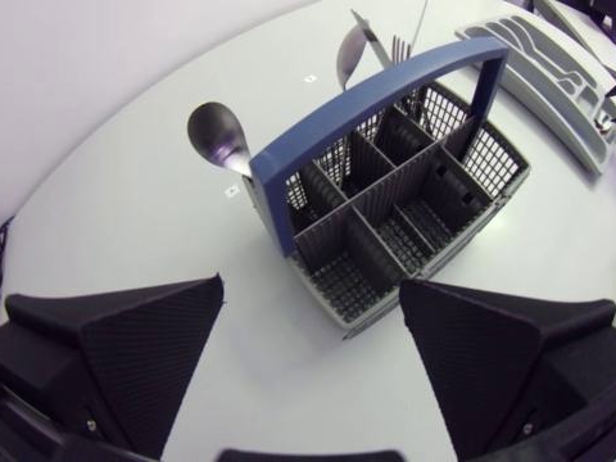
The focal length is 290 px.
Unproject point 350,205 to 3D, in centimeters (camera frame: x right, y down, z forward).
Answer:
(3.3, -1.9, 21.8)

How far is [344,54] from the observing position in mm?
197

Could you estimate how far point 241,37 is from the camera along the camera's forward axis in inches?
20.80

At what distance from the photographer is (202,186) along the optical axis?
38.3 centimetres

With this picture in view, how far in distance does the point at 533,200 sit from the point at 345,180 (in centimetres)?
26.7

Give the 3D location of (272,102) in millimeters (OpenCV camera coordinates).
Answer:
(-57, -204, 427)

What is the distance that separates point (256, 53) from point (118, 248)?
43.8 cm

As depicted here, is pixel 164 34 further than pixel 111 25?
Yes

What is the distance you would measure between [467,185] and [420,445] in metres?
0.269

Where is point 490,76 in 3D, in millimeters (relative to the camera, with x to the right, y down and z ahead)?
(150, -123, 178)

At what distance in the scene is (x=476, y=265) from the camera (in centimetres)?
29.3

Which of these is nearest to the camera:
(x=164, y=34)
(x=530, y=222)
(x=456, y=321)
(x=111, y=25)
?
(x=456, y=321)

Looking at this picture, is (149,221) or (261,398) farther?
(149,221)

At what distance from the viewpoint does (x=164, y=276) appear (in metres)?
0.339

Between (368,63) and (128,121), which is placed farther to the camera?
(128,121)

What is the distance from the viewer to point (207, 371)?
0.949ft

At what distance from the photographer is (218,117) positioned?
7.25 inches

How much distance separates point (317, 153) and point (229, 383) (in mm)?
271

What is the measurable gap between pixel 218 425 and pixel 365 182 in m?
0.311

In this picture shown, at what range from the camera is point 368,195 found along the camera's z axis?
21.9 centimetres

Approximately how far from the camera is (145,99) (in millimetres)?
493

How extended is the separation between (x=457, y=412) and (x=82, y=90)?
27.57 inches

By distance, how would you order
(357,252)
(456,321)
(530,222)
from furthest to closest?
(530,222) → (357,252) → (456,321)
